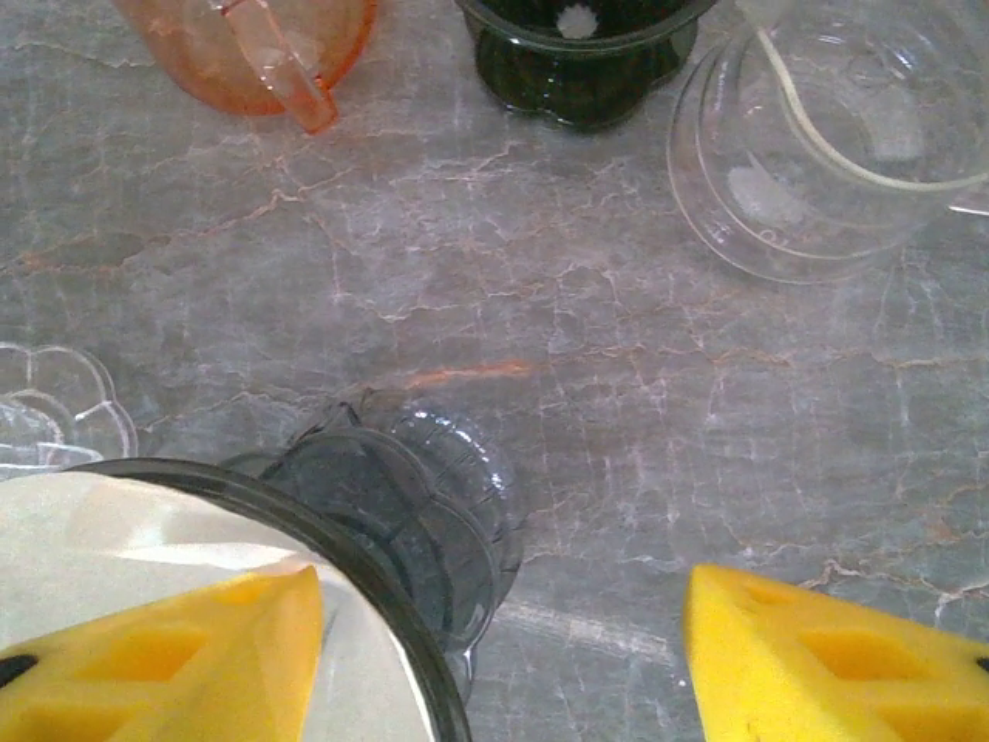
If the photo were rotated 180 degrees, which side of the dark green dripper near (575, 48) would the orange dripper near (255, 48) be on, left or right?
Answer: right
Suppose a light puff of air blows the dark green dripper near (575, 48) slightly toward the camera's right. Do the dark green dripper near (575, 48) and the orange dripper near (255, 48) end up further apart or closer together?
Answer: further apart
